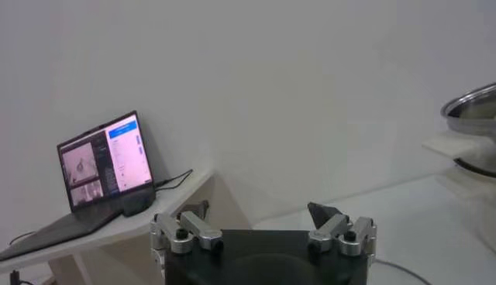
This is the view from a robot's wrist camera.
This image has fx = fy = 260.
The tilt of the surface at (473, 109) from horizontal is 70 deg.
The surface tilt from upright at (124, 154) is 14 deg.
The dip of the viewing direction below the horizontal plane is 9 deg.
